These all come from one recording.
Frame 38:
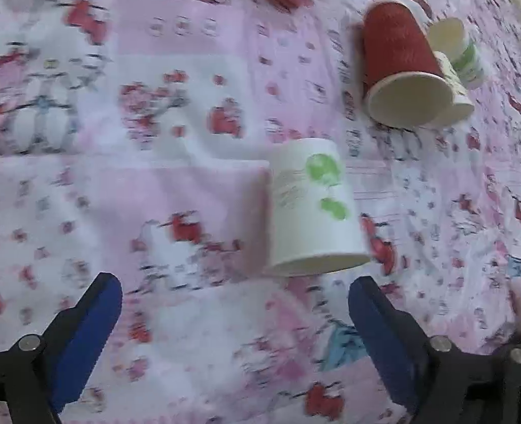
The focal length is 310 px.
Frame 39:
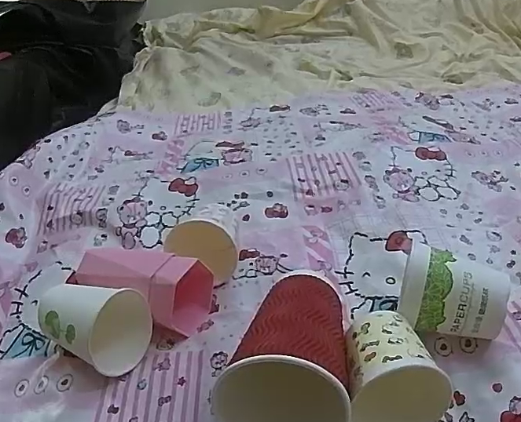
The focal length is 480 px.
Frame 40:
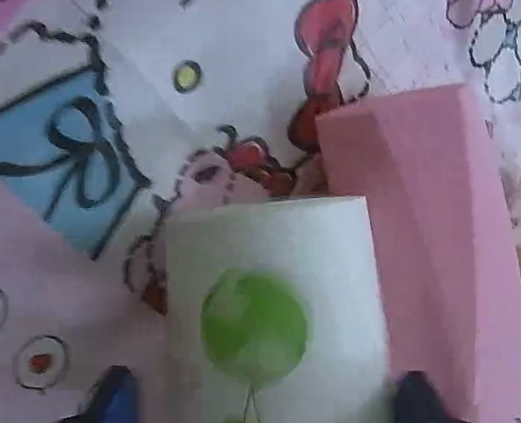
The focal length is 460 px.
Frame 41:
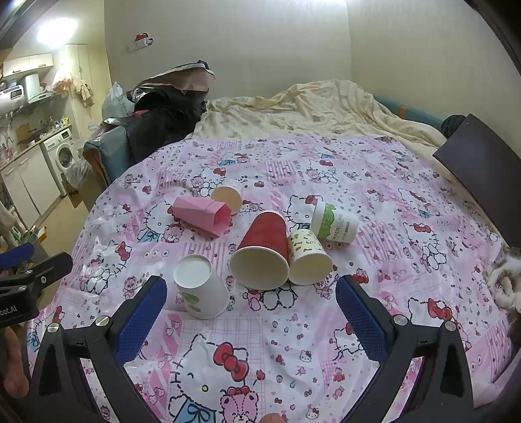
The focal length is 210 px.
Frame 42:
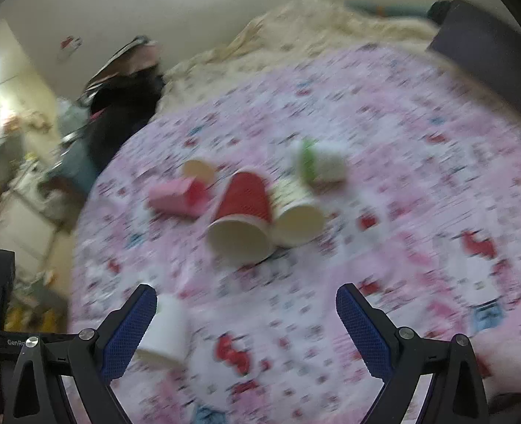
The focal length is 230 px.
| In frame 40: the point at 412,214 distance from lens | 0.118 meters |
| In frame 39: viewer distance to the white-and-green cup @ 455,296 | 0.320 meters |
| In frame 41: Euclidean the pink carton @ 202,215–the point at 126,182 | 0.302 meters |
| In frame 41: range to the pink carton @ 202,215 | 0.383 meters |
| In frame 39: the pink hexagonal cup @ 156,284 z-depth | 0.379 meters |
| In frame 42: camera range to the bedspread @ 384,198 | 0.270 meters |
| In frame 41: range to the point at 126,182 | 0.492 meters |
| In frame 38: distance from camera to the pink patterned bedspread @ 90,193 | 0.178 meters |
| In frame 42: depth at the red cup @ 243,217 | 0.249 meters |
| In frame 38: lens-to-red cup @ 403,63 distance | 0.224 meters |
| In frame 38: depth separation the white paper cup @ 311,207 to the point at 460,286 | 0.118 meters |
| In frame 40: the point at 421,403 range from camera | 0.088 meters |
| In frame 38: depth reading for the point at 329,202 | 0.179 meters |
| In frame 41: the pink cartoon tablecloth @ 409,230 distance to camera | 0.355 meters |
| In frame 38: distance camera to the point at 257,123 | 0.234 meters |
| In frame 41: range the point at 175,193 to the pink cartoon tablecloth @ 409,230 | 0.575 meters |
